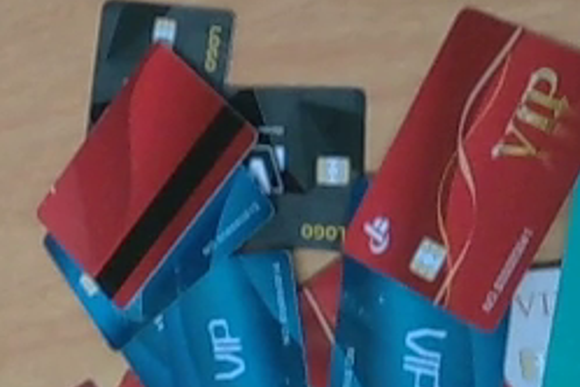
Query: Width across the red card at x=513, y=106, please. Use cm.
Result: 5.2 cm
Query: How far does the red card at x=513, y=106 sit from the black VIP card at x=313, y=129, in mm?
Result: 64 mm
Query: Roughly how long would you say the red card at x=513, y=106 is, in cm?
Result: 8.4 cm
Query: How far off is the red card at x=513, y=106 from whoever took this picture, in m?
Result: 0.273 m
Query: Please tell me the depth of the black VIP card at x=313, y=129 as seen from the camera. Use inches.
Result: 12.0 in
